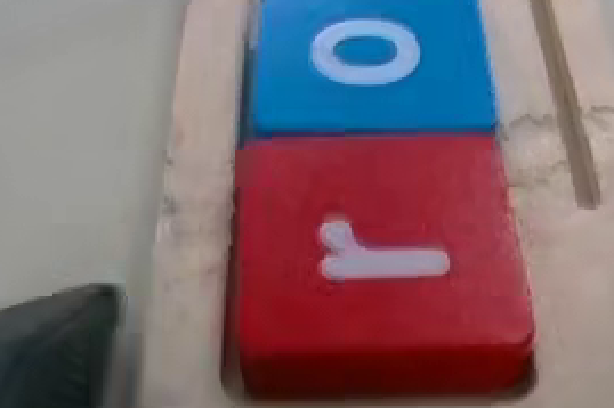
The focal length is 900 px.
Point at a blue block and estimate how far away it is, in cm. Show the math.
Pixel: (377, 55)
Edges: (255, 59), (488, 54)
Apparent size = √((488 - 255)² + (59 - 54)²) = 233 px
True size ≈ 3.1 cm
Depth = focal length · true size / apparent size = 900 · 3.1 / 233 = 12.0 cm
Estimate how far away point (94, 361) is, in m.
0.093
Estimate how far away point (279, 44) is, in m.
0.121
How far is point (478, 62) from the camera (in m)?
0.119
